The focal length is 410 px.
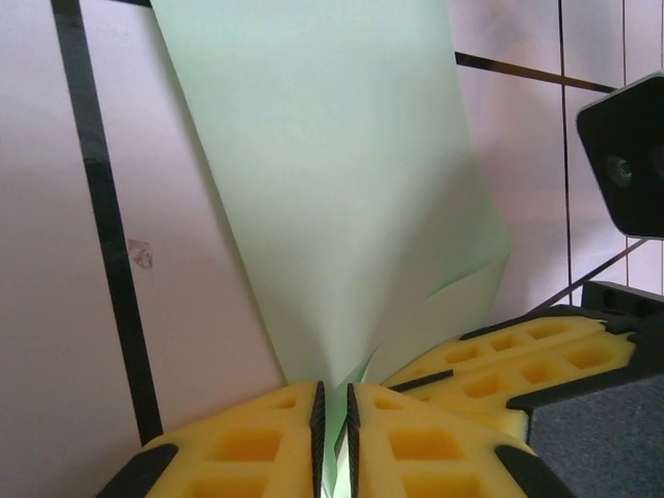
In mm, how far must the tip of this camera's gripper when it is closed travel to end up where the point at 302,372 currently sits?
10

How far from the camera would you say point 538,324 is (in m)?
0.121

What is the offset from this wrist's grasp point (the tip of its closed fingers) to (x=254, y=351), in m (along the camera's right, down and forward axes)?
(-0.017, -0.013, -0.006)

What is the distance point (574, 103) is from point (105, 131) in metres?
0.212

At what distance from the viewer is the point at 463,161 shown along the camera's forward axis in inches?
5.37

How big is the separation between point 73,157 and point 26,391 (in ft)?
0.120

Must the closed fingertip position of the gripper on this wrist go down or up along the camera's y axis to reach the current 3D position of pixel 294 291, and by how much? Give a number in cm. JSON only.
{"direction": "up", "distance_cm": 2.5}

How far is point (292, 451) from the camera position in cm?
6.3

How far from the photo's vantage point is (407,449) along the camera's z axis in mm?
73

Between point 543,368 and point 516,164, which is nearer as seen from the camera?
point 543,368

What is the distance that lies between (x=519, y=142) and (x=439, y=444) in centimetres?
13.2

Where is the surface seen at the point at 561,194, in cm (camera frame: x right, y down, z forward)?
(11.0, -2.7, 19.3)

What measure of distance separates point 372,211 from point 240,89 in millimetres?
45

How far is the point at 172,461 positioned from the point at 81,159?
4.9cm

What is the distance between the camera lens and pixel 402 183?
0.116 metres

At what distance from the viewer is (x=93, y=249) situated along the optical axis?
2.63 inches

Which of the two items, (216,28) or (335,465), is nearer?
(216,28)

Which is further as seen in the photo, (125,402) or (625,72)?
(625,72)

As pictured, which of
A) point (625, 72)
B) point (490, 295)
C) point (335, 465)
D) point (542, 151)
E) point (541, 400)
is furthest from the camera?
point (625, 72)

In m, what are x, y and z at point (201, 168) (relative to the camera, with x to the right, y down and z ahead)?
(-0.025, -0.016, 0.078)

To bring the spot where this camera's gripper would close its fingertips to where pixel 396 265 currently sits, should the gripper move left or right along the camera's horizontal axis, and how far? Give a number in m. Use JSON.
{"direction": "right", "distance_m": 0.017}

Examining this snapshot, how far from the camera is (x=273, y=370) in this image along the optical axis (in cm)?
9.0

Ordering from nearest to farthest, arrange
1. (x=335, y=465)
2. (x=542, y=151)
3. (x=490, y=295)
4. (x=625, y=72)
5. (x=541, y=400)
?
(x=541, y=400) < (x=335, y=465) < (x=490, y=295) < (x=542, y=151) < (x=625, y=72)

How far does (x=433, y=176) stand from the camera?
0.413 ft

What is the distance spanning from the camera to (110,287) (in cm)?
6.9

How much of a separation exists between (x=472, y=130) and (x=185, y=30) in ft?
0.326

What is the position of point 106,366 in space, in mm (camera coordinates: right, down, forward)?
(-38, 19, 69)
